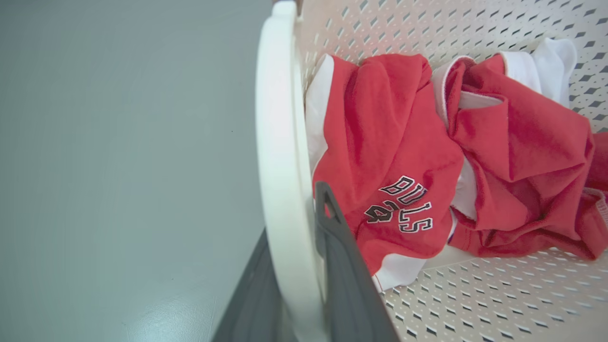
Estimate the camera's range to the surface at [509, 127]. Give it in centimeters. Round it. 16 cm
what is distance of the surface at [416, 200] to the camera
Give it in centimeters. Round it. 15 cm
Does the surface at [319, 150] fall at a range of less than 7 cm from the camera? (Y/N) N
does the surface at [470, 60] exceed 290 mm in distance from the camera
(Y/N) N
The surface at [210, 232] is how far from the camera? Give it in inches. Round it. 9 in
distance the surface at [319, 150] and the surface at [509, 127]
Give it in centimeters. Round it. 14 cm
